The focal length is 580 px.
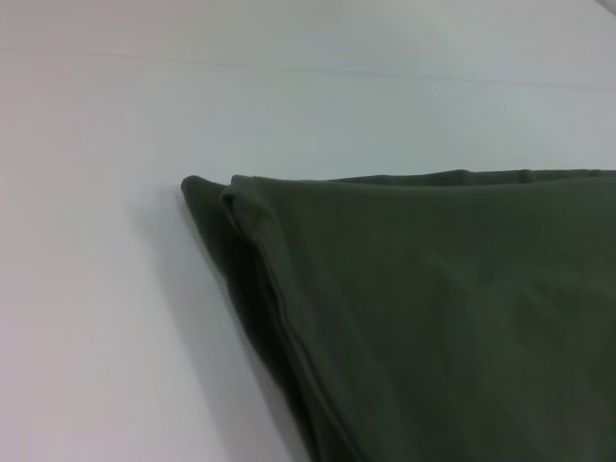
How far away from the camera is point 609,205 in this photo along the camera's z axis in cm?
46.4

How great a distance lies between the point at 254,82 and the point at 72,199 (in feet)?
0.600

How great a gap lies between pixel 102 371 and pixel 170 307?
0.137 ft

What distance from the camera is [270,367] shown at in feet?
0.829

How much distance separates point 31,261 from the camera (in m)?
0.250

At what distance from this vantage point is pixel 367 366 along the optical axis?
0.860 feet

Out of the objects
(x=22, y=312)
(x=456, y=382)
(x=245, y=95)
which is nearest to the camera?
(x=22, y=312)

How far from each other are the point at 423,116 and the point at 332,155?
0.402ft

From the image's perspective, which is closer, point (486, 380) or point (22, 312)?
point (22, 312)

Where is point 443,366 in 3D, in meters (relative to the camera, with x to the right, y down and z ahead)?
(0.068, 0.063, 0.283)

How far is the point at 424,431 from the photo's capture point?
25.1cm

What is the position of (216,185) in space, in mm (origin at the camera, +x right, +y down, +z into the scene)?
(-46, -27, 318)

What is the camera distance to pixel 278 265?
0.908 ft

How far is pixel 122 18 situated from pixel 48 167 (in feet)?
0.587

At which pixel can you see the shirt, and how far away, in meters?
[433,308], 0.310 meters

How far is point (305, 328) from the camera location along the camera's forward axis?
261mm

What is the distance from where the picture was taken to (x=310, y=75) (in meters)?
0.457

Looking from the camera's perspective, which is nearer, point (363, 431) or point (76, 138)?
point (363, 431)
